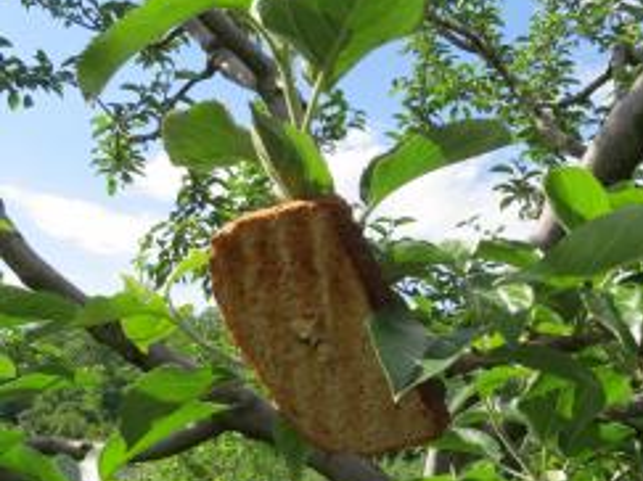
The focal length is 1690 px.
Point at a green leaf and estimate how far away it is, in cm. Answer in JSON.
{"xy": [165, 14], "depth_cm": 67.4}
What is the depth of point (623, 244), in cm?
65.6
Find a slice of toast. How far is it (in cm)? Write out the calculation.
Position in the image: (318, 326)
Opposite edges: (252, 212), (387, 450)
Size in pixels = sqrt((387 - 252)**2 + (450 - 212)**2) = 274 px
Physical size ~ 11.5 cm
Distance = focal length * physical size / size in pixels = 1690 * 11.5 / 274 = 70.9 cm
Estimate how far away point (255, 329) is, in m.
0.719
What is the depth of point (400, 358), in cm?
64.5
